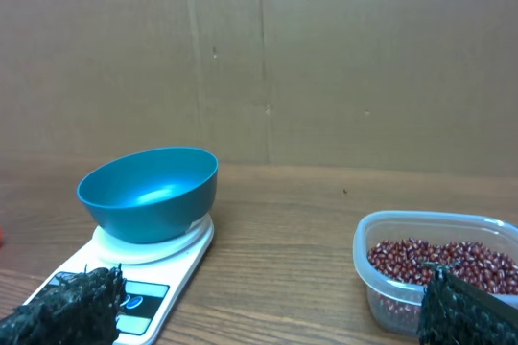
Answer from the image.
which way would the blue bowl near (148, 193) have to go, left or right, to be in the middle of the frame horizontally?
Right
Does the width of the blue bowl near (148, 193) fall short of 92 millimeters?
No
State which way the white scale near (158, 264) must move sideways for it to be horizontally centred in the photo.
Right
